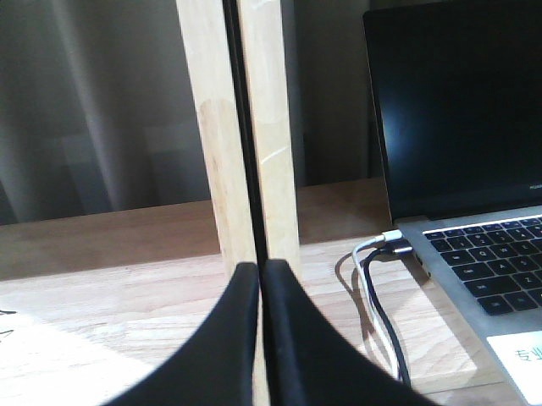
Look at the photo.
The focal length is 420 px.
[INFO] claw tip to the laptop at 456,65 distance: 39.2 centimetres
